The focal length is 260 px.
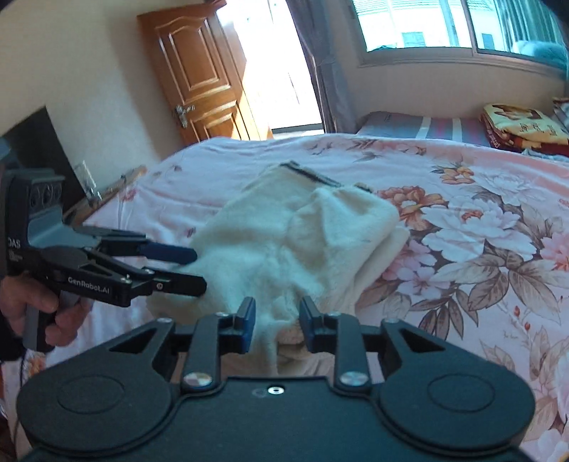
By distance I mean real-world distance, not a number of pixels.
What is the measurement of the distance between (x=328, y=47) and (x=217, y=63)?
1.063 metres

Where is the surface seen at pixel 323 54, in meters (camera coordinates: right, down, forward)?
(0.320, -1.332, 1.519)

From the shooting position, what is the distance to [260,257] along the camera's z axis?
0.252 metres

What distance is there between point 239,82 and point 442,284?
2592 mm

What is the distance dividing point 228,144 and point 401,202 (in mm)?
589

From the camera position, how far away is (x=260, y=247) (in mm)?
267

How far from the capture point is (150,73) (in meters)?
1.660

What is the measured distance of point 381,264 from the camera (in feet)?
0.765

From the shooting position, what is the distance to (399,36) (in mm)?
1355

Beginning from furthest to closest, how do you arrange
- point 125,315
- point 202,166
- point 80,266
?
point 202,166
point 125,315
point 80,266

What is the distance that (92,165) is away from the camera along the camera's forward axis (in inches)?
60.38

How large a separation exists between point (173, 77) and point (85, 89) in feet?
2.450

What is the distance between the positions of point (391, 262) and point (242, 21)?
433.0 cm

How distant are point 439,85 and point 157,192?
181.7 cm

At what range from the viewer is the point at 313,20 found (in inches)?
52.91

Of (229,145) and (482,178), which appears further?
(229,145)

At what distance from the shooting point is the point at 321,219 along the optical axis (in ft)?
0.877

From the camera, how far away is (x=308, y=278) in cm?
20.1

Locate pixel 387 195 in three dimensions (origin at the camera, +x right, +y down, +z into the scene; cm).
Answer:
(15.3, -6.4, 34.3)

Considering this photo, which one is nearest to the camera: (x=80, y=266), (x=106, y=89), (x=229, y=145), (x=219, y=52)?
(x=80, y=266)

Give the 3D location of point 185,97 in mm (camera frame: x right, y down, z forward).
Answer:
(-769, -1202, 1869)

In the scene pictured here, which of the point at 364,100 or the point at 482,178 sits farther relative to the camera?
the point at 364,100

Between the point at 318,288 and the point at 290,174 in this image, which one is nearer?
the point at 318,288
